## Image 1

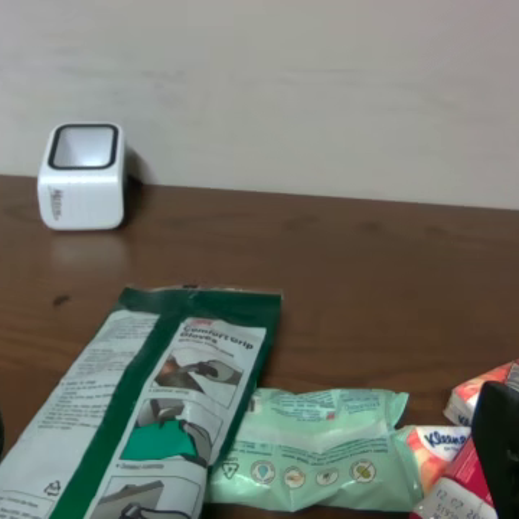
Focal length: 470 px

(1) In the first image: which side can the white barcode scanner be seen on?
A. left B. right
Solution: A
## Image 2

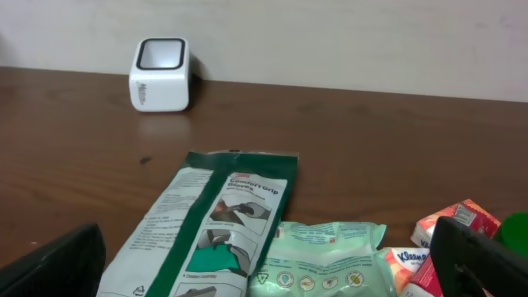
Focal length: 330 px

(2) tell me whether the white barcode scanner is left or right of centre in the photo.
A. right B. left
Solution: B
